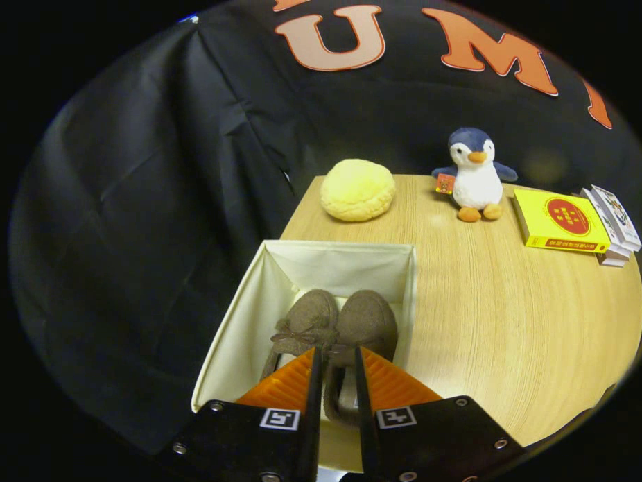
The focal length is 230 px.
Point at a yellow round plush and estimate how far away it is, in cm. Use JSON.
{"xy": [357, 189], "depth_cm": 42.7}
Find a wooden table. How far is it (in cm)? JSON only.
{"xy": [509, 326], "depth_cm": 28.4}
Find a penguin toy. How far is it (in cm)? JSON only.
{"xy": [473, 173], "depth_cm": 37.2}
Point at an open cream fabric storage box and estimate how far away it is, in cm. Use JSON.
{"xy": [339, 250], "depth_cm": 25.8}
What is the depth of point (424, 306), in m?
0.353
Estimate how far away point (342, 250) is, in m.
0.256
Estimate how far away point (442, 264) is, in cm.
39.2
